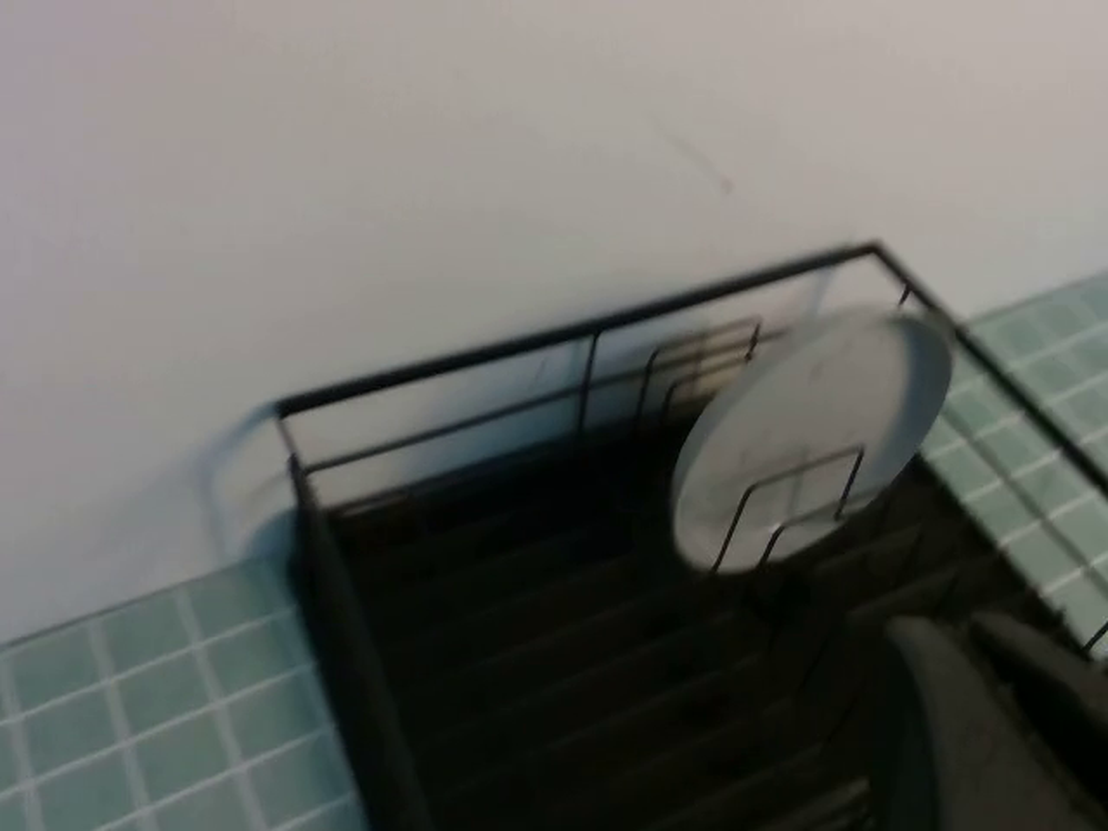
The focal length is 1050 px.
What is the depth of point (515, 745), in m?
0.570
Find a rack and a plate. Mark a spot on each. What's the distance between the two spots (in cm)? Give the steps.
Rack: at (521, 639), depth ≈ 61.7 cm
Plate: at (816, 433), depth ≈ 59.8 cm
Offset across the image ≈ 20.7 cm
Depth offset = 61.7 - 59.8 = 1.9 cm
Total distance = √(offset across the image² + depth offset²) = √(20.7² + 1.9²) = 20.8 cm
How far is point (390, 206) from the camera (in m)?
0.494
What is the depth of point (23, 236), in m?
0.417
